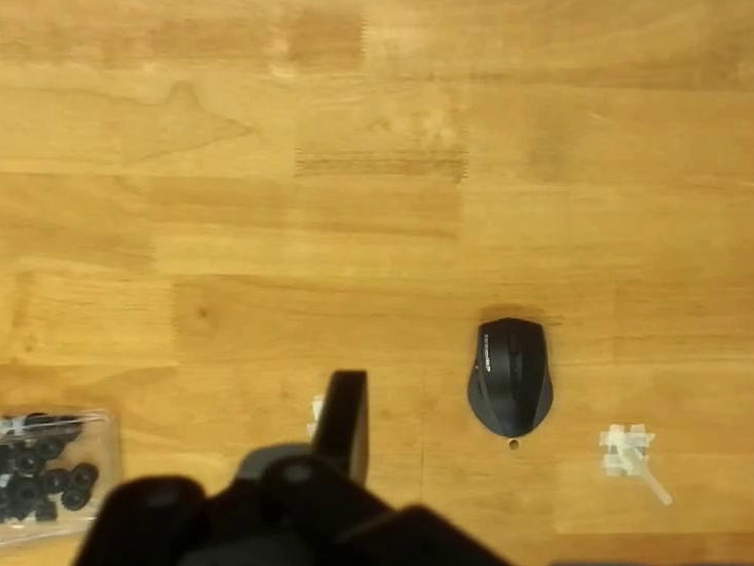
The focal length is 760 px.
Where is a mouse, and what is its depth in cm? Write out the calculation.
Position in the image: (512, 377)
Edge pixels: (510, 318), (510, 440)
Span in pixels = 440 - 318 = 122 px
True span ≈ 10.4 cm
Distance = focal length · true span / span in pixels = 760 · 10.4 / 122 = 64.8 cm
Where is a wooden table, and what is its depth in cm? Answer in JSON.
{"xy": [379, 216], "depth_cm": 60.8}
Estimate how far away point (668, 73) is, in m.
0.60
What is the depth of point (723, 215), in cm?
62.6
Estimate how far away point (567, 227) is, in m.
0.62
